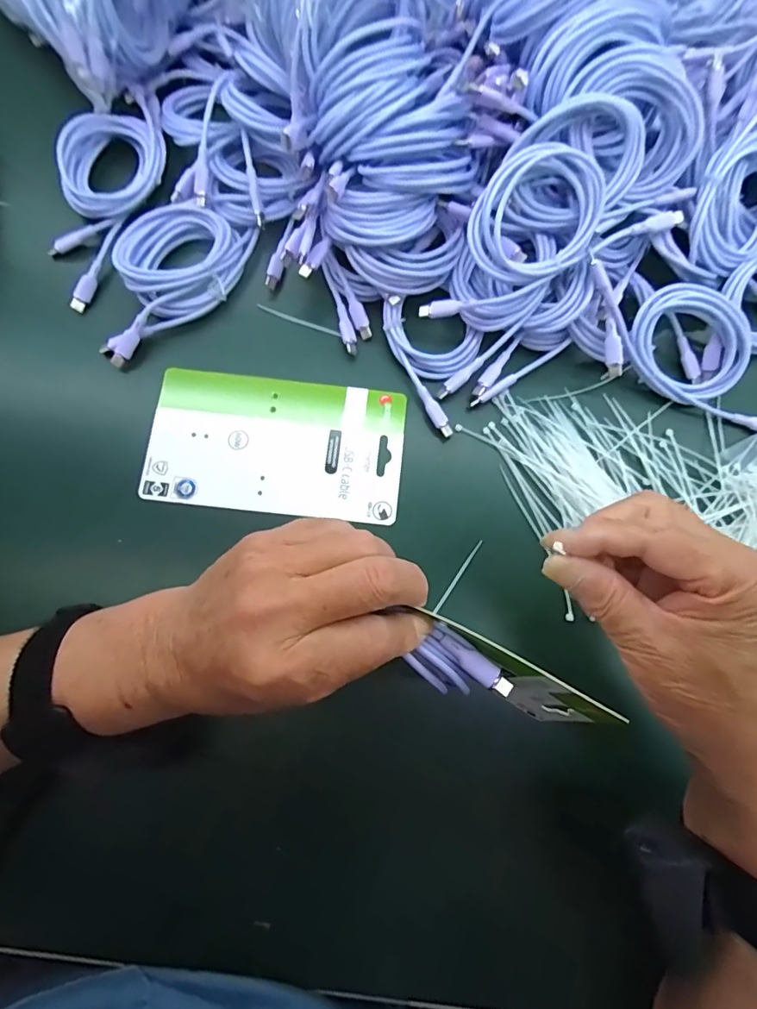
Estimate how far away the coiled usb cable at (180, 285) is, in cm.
36.4
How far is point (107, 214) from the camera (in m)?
0.35
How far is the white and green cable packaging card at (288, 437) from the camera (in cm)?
35.5
